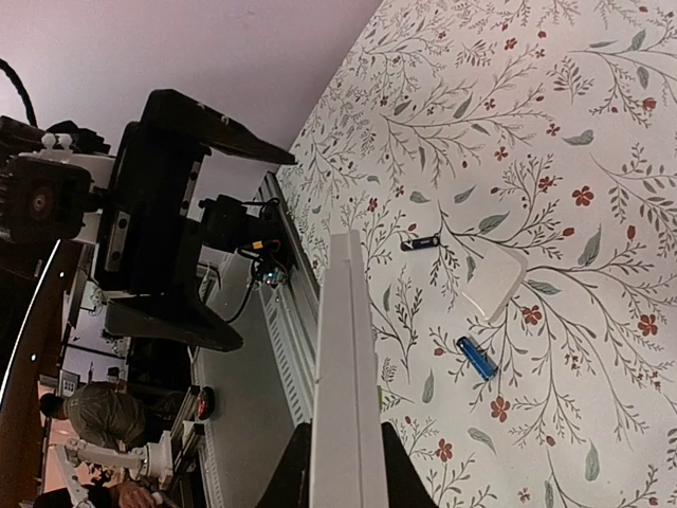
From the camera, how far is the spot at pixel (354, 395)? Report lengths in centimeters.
About 7.7cm.
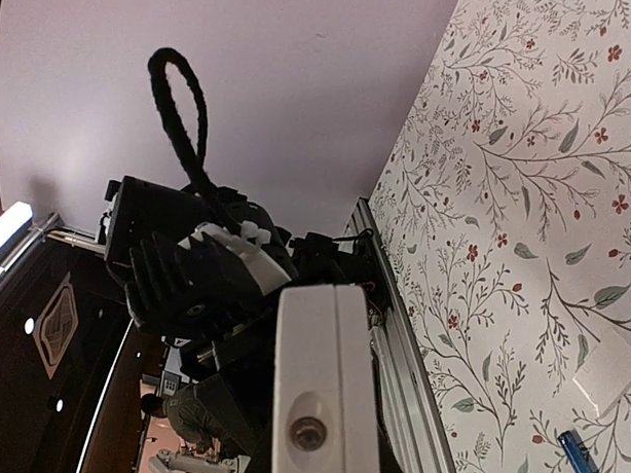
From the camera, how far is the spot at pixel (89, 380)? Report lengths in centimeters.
About 384.7cm.
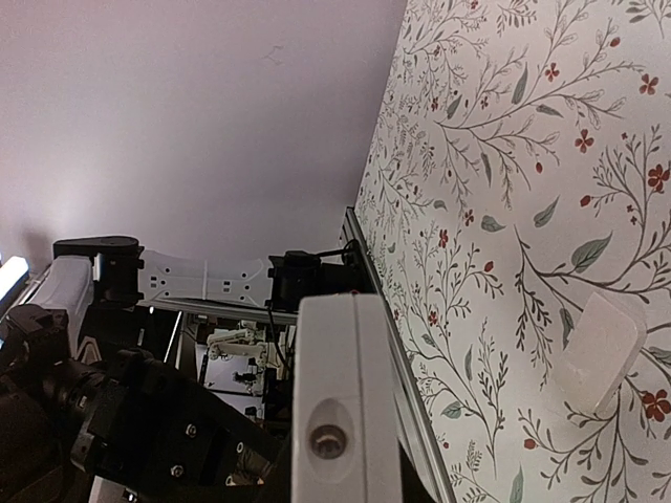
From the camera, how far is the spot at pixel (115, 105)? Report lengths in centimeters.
About 57.5cm.
